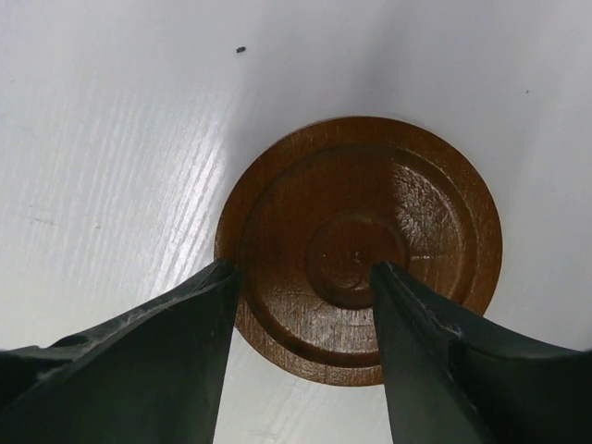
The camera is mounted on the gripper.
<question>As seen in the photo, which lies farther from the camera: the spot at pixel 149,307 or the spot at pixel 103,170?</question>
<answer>the spot at pixel 103,170</answer>
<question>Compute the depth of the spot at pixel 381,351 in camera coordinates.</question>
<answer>approx. 13.3 cm</answer>
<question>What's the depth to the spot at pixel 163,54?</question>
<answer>approx. 14.6 cm</answer>
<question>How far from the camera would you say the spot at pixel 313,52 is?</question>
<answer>approx. 14.4 cm</answer>
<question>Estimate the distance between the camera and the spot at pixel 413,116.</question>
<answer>approx. 14.9 cm</answer>
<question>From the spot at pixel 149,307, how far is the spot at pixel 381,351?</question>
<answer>approx. 7.6 cm</answer>
